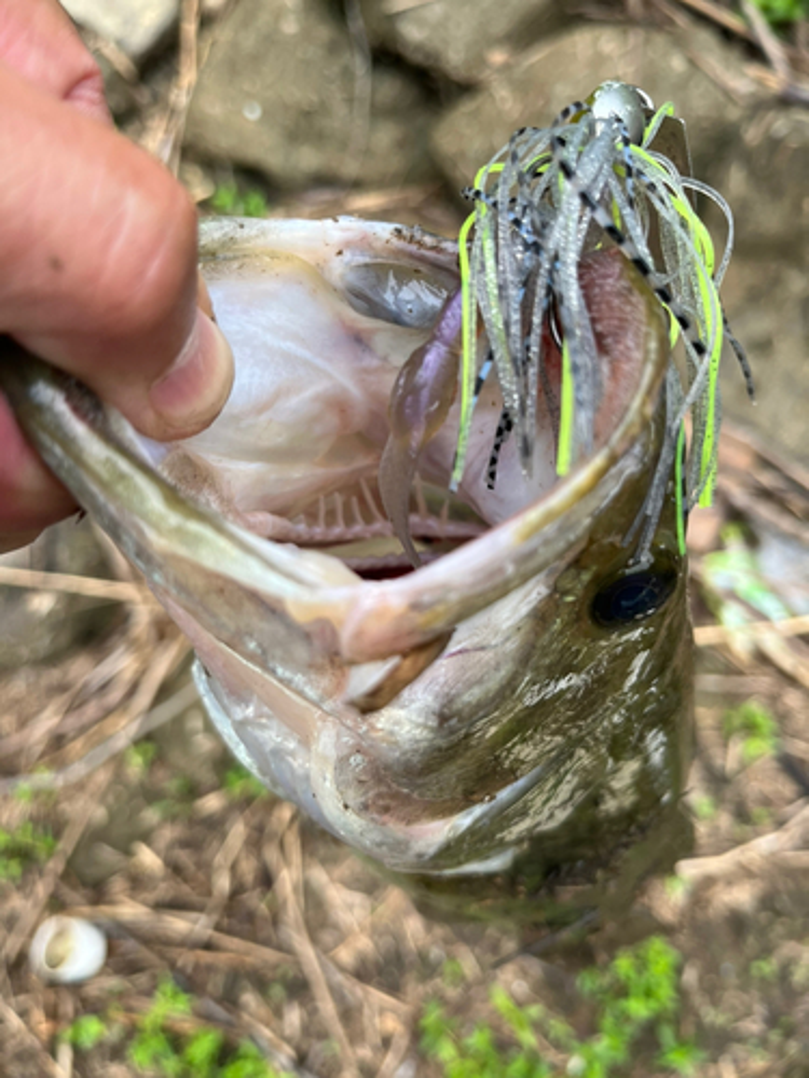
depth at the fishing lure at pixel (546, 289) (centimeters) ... 18
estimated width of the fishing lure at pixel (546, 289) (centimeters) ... 4
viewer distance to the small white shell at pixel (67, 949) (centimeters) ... 40
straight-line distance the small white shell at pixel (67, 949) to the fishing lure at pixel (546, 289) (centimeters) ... 32
